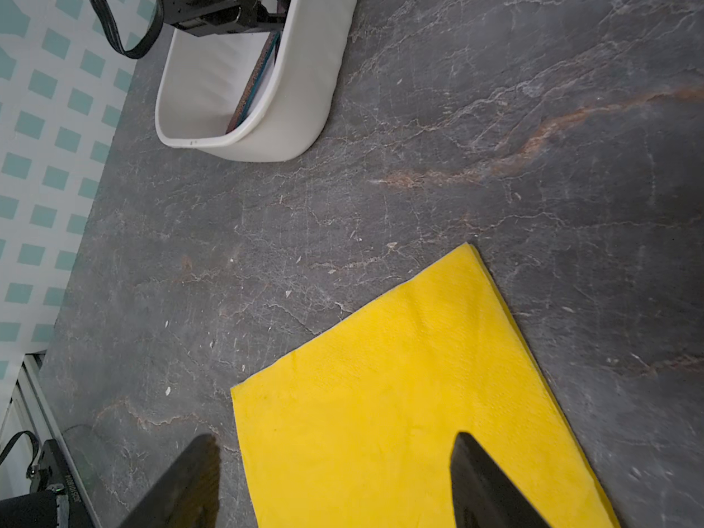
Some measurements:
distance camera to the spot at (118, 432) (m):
0.385
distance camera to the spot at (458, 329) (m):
0.198
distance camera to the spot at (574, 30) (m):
0.190
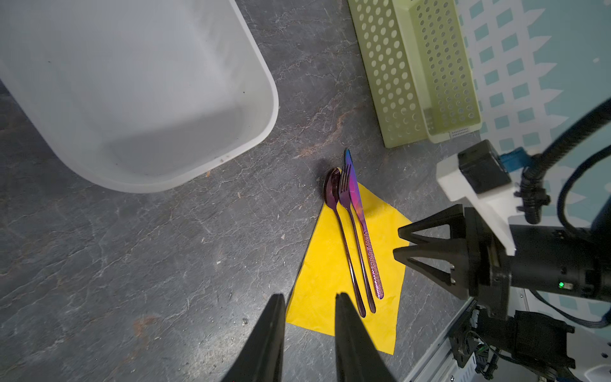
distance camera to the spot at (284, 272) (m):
0.262
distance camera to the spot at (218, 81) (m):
0.244
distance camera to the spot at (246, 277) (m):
0.239
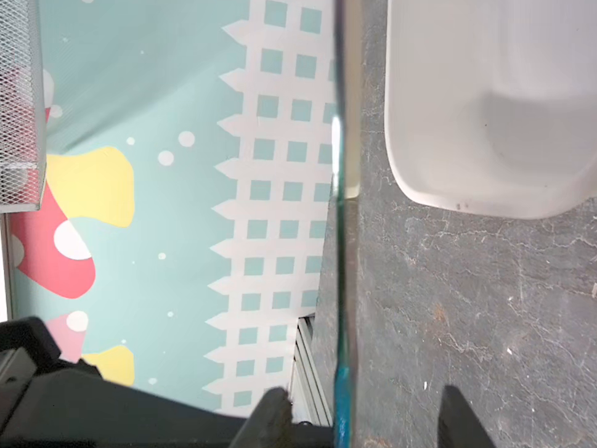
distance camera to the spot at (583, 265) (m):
0.177
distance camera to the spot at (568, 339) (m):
0.187
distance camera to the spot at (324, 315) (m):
0.597
